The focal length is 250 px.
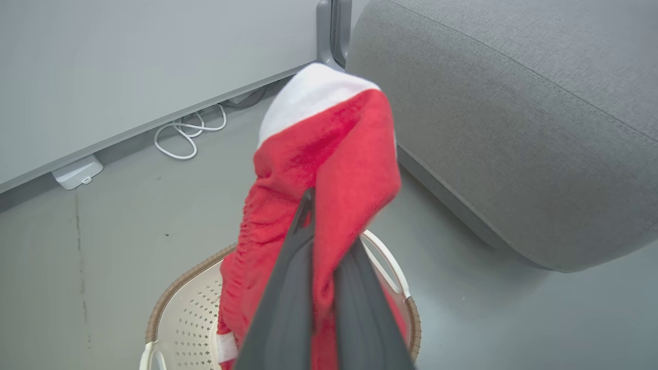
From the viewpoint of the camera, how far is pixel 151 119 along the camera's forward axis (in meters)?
0.601

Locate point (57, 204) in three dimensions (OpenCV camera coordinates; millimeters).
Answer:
(-633, 63, 547)

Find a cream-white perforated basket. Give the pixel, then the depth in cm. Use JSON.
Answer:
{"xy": [185, 329], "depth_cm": 32.9}

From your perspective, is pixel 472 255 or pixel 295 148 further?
pixel 472 255

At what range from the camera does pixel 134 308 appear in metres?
0.429

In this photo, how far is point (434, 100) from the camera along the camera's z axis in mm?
390

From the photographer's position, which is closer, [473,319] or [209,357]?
[209,357]

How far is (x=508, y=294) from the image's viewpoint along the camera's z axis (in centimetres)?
45.2

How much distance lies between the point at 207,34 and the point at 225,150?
27.3 centimetres

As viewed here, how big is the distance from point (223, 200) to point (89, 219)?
294 millimetres

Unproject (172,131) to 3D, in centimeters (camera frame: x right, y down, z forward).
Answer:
(-43.7, -12.9, 69.1)

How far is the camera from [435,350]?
0.401 m

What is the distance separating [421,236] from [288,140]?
49.5 cm

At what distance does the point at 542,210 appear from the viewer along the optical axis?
0.314m

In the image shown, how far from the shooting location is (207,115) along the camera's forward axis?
731 mm

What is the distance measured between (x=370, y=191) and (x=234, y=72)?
0.689 meters

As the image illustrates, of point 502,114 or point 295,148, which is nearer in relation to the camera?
point 295,148

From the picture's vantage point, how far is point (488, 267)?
0.480 m

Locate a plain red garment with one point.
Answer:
(329, 154)
